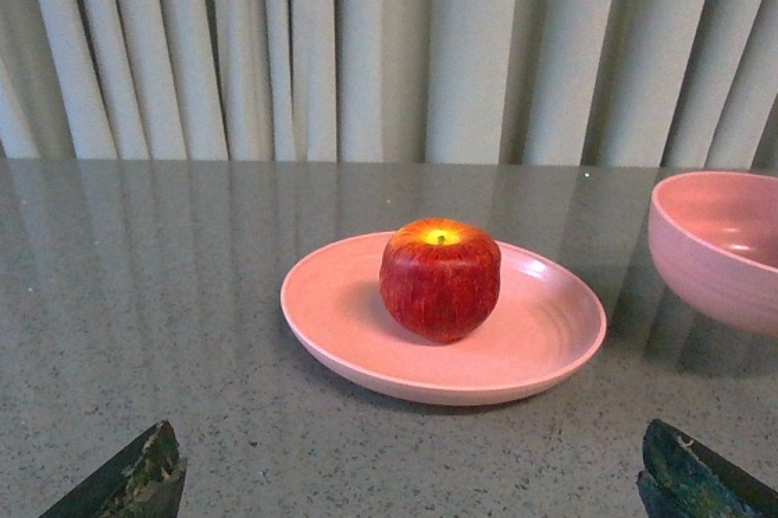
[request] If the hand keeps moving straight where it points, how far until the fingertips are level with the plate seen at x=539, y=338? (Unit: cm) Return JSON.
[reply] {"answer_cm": 20.9}
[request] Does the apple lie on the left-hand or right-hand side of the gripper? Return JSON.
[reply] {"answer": "right"}
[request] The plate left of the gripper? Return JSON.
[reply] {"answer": false}
